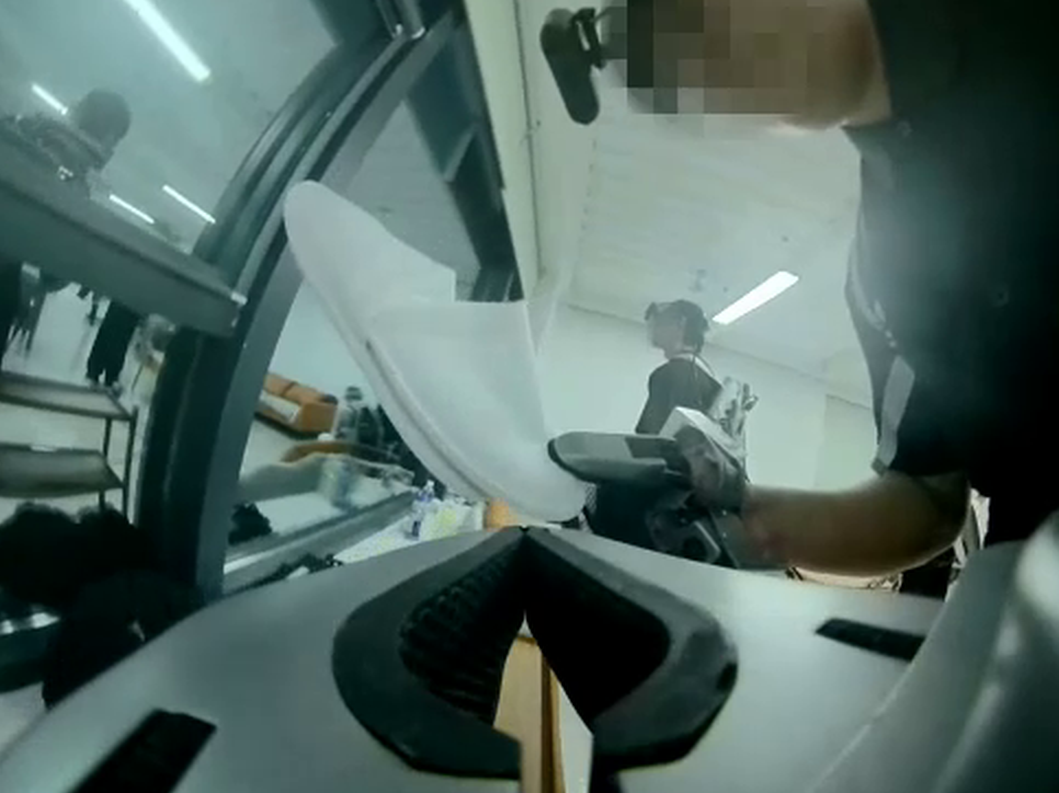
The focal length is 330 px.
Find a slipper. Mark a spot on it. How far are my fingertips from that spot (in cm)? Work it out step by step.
Where the fingertips would meet: at (537, 525), depth ≈ 11.0 cm
Slipper: at (446, 362), depth ≈ 18.6 cm
Forward = object depth - fingertip depth = 18.6 - 11.0 = 7.6 cm
Right of the fingertips ≈ -4.7 cm
Down from the fingertips ≈ -6.0 cm
Total distance = √(forward² + right² + down²) = √(7.6² + (-4.7)² + (-6.0)²) = 10.8 cm
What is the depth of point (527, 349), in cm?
20.8
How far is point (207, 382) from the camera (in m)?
0.470
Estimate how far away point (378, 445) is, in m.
3.135
